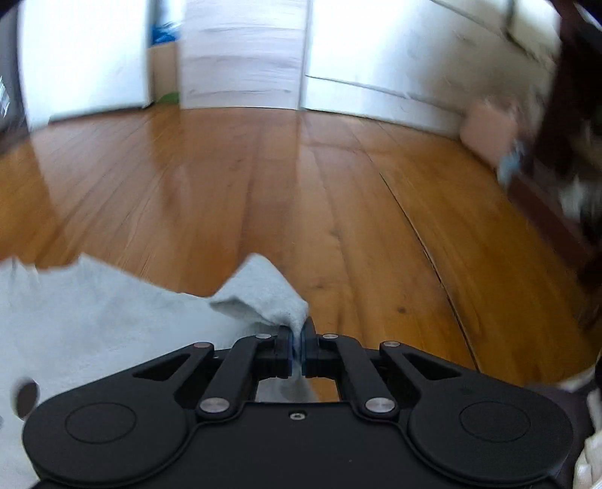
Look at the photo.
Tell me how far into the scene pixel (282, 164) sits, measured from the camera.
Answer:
Roughly 0.580 meters.
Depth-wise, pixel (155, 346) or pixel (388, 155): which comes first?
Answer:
Pixel (155, 346) is closest.
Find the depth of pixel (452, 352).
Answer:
Depth: 0.281 meters.
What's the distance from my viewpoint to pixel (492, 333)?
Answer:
Its depth is about 0.303 meters.
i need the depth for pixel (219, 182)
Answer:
The depth is 0.499 meters.
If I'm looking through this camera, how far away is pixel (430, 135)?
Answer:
Roughly 1.030 meters.
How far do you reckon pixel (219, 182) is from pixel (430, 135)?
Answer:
Close to 0.997 meters.
